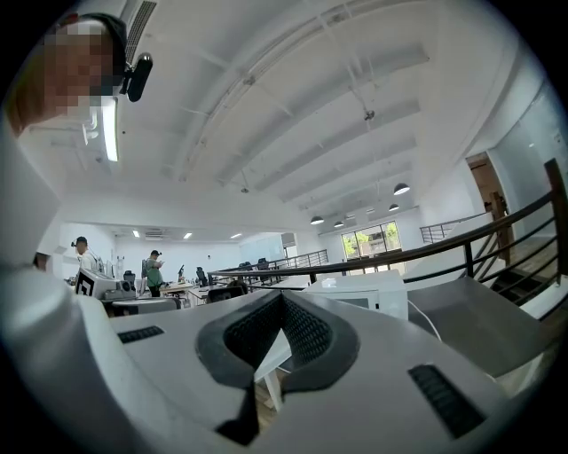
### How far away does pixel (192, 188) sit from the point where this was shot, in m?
3.383m

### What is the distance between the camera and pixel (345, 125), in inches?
105.5in

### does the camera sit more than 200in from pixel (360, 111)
no

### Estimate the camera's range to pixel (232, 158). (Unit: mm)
3144mm

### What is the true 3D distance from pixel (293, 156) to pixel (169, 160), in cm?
325.8cm

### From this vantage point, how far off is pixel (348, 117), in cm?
243.6cm

